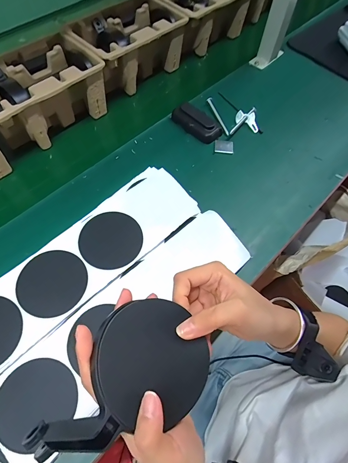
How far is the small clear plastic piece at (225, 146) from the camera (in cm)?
54.8
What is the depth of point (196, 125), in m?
0.550
